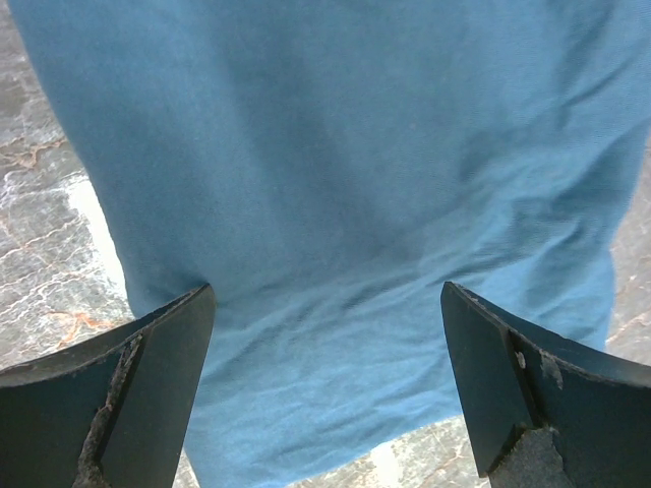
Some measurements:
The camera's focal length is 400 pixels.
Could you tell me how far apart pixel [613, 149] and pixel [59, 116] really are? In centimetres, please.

28.2 centimetres.

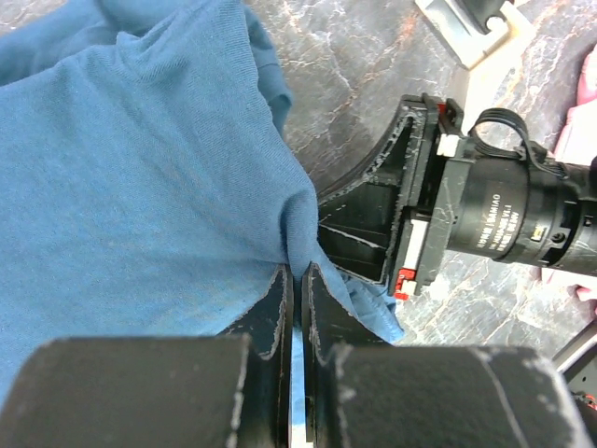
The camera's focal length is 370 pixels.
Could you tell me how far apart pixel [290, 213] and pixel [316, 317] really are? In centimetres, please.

6.2 centimetres.

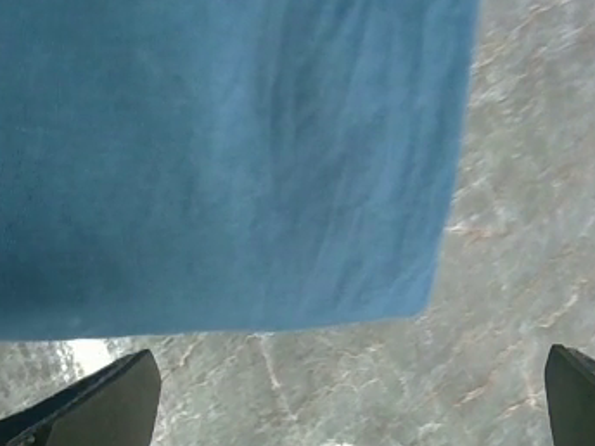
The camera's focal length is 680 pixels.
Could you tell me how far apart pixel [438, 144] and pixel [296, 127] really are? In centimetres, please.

6.4 centimetres.

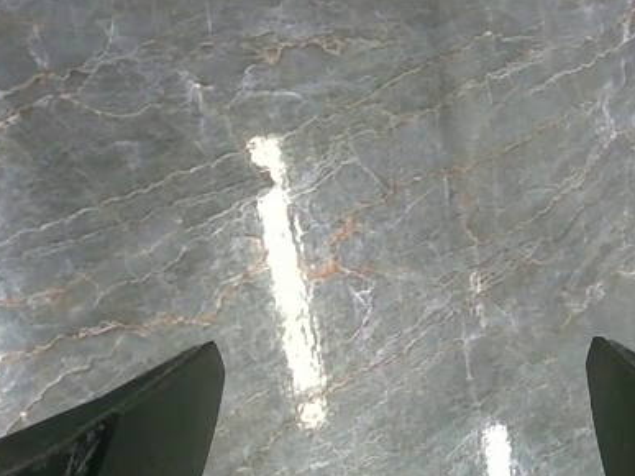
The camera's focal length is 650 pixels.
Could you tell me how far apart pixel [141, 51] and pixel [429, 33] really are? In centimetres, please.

10.5 centimetres.

